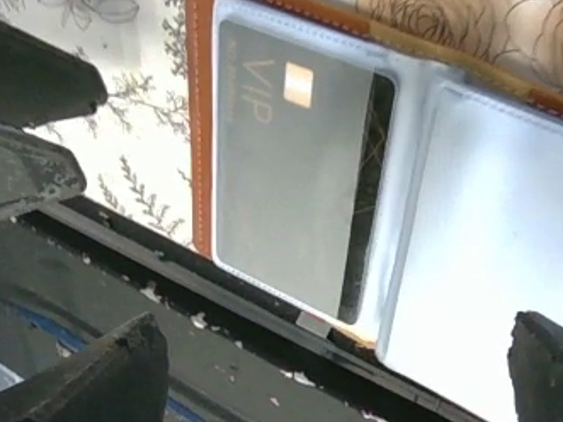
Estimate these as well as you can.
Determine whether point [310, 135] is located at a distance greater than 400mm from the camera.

no

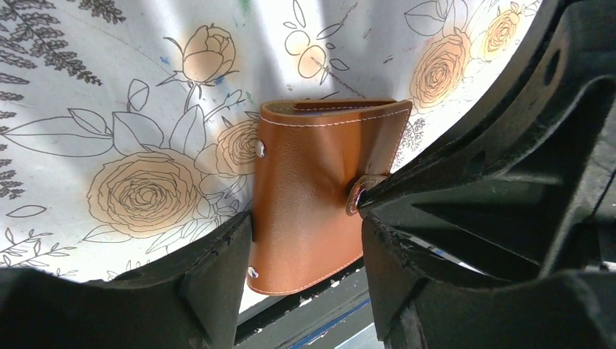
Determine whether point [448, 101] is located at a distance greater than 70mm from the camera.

yes

